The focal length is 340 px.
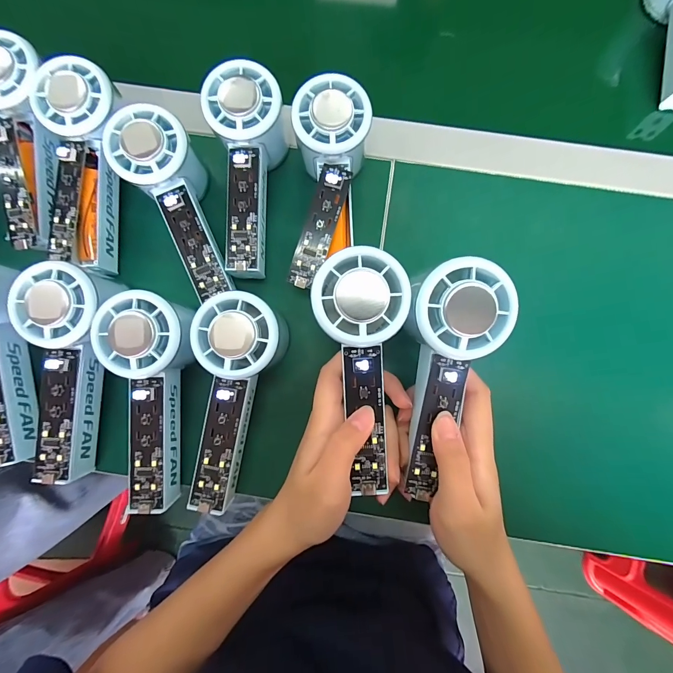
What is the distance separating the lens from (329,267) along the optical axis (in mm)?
196

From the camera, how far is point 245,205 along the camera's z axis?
257 mm

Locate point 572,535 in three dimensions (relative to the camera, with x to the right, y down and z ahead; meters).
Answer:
(0.384, 0.323, 0.553)

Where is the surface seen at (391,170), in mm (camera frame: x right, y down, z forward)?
(48, -148, 302)

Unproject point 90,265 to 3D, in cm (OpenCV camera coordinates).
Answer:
(-18.6, -5.3, 25.7)

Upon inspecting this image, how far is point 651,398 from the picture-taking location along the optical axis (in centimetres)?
47.1

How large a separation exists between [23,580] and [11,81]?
3.071 feet

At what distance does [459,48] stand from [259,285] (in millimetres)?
649

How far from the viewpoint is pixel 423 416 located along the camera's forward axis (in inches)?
8.35

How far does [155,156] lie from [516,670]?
0.43m

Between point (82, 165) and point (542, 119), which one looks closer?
point (82, 165)

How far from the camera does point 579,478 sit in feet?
1.80

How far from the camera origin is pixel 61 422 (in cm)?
23.8

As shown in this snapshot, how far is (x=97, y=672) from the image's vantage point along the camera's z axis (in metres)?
0.24

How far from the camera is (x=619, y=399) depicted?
505 millimetres

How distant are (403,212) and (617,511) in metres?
0.56

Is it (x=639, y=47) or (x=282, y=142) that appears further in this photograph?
(x=639, y=47)

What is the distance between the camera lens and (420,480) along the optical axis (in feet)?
0.70

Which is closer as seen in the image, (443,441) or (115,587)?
(443,441)

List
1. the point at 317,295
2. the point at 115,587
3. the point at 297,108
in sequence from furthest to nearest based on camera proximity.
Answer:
1. the point at 115,587
2. the point at 297,108
3. the point at 317,295

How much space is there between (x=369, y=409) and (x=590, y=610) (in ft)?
4.27

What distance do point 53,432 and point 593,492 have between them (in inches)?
27.34

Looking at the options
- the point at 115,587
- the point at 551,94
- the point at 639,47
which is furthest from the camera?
the point at 115,587
